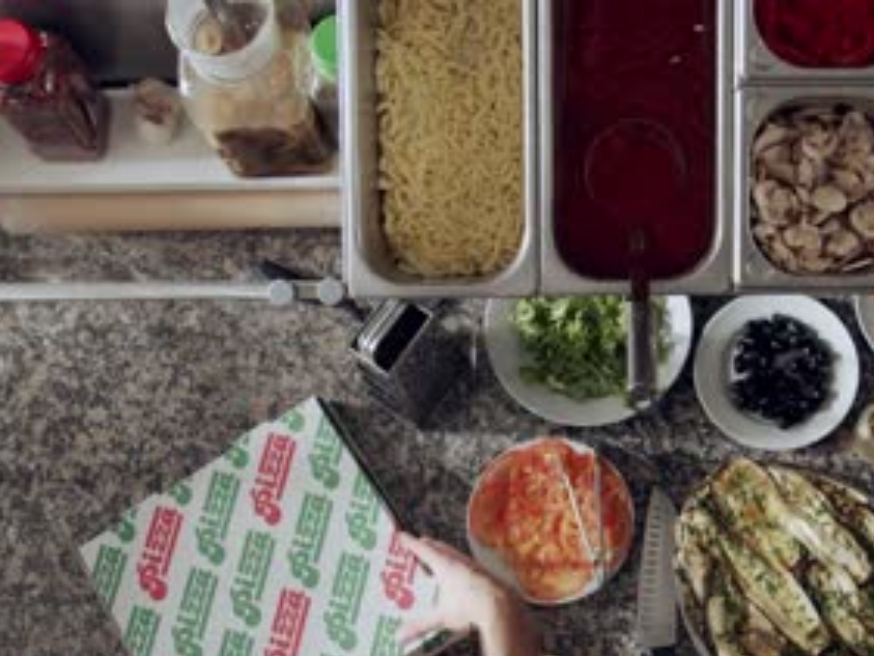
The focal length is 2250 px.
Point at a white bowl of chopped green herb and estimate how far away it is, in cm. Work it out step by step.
Location: (580, 352)
Edge pixels: (489, 355), (688, 349)
Apparent size = √((688 - 489)² + (355 - 349)²) = 199 px
Actual size ≈ 20.9 cm
Depth = focal length · actual size / apparent size = 2250 · 20.9 / 199 = 236.3 cm
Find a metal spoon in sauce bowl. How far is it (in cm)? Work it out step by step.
Location: (639, 222)
Edge pixels: (632, 119), (642, 408)
Apparent size = √((642 - 632)² + (408 - 119)²) = 289 px
Actual size ≈ 27.1 cm
Depth = focal length · actual size / apparent size = 2250 · 27.1 / 289 = 211.0 cm
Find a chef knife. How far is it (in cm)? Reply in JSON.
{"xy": [657, 626], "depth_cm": 233.8}
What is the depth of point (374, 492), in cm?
237.7
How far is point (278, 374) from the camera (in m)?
2.420
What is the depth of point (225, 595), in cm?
237.1
